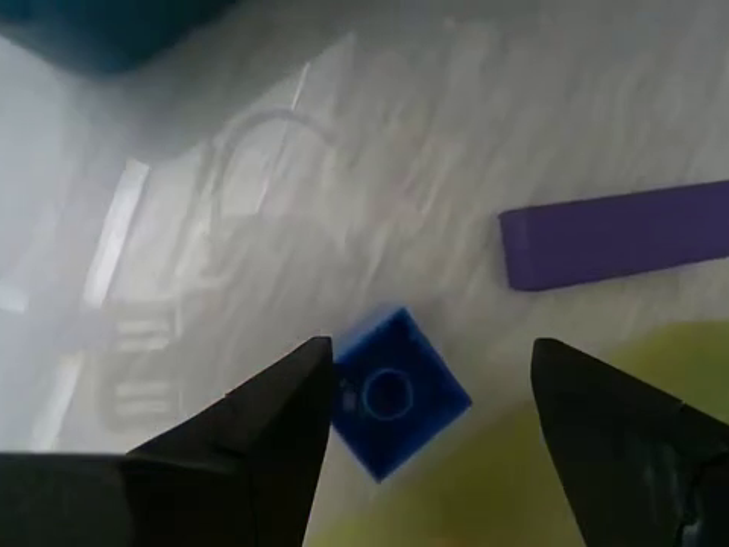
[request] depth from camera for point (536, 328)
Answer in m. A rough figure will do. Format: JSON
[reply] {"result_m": 0.16}
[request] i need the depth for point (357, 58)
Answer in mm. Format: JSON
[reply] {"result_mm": 142}
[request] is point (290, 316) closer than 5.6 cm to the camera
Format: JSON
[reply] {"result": false}
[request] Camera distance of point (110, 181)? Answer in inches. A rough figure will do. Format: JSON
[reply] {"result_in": 5}
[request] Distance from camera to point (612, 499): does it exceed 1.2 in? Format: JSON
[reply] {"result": true}
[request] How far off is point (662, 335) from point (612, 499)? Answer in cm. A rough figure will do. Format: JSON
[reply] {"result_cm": 11}
